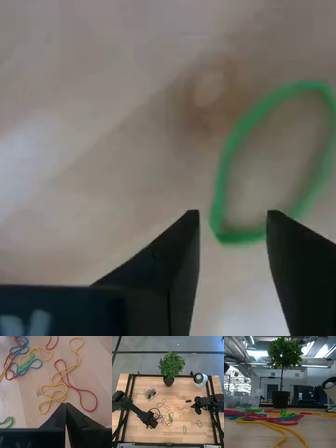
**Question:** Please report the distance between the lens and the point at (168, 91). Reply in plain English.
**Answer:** It's roughly 0.114 meters from the lens.

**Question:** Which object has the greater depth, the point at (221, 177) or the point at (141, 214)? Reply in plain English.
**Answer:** My answer is the point at (141, 214).

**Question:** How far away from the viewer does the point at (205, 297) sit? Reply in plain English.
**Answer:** About 0.158 meters.

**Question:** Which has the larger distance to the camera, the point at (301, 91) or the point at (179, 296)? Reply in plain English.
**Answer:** the point at (301, 91)

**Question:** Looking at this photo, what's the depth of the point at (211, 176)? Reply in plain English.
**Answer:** Its depth is about 0.125 meters.

